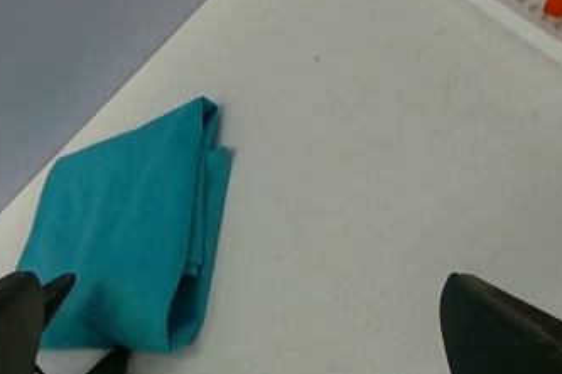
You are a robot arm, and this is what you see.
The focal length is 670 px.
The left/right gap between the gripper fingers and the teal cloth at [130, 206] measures 9.1 centimetres left.
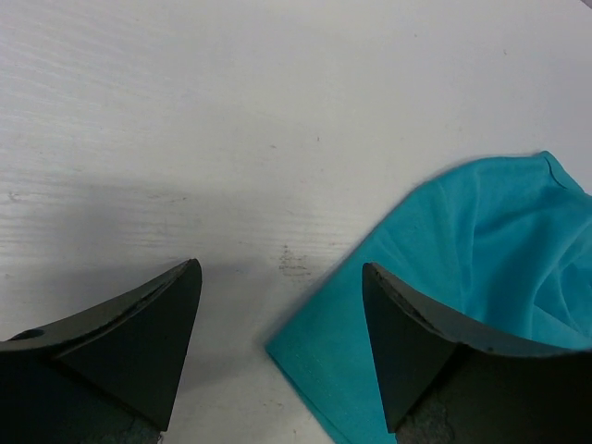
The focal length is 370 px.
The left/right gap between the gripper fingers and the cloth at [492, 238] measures 13.6 centimetres right.
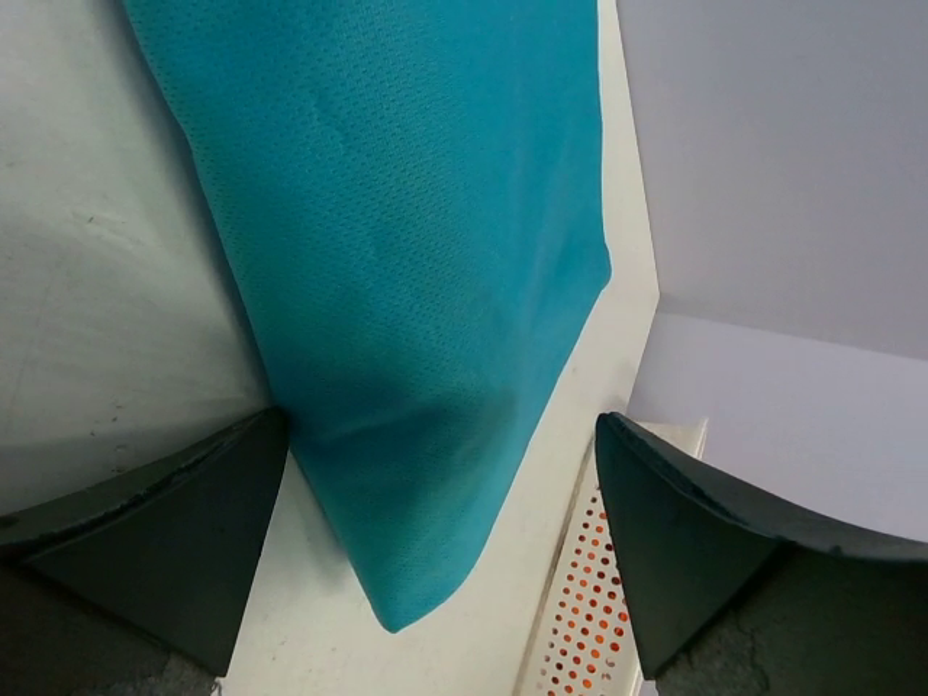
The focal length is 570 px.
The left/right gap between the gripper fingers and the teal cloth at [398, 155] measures 0.8 centimetres left.
